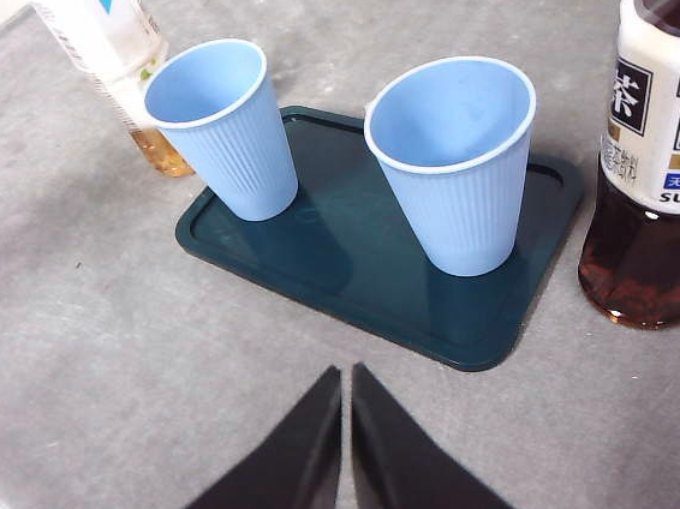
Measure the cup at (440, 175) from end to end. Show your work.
Real size ≈ 11.3 cm
Edge pixels: (428, 256), (459, 57)
Size in the image = √((459 - 428)² + (256 - 57)²) = 201 px
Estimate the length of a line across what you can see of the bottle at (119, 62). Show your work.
Real size ≈ 5.7 cm
Edge pixels: (93, 82), (159, 34)
Size in the image = √((159 - 93)² + (82 - 34)²) = 82 px
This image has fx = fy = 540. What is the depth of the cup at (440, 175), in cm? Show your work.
Depth = focal length × real size / size in the image = 540 × 11.3 / 201 = 30.4 cm
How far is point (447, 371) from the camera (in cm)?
30.5
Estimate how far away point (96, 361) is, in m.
0.373
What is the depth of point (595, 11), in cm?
45.0
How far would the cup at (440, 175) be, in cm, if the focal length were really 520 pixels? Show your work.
Depth = focal length × real size / size in the image = 520 × 11.3 / 201 = 29.2 cm
